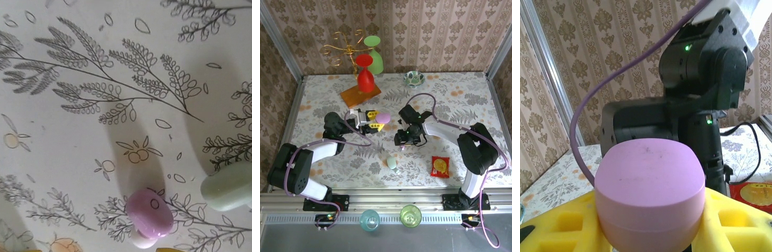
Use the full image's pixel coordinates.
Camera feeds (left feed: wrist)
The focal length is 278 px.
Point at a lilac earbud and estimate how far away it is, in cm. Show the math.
Pixel: (149, 213)
Endpoints: (132, 221), (172, 214)
Size in the image = sqrt((172 - 132)^2 + (221 - 214)^2) = 41 px
True size ≈ 1.6 cm
Distance = focal length * true size / size in the image = 278 * 1.6 / 41 = 10.8 cm
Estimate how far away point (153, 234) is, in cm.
11.2
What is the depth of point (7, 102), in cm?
13.3
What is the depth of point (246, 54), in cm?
9.2
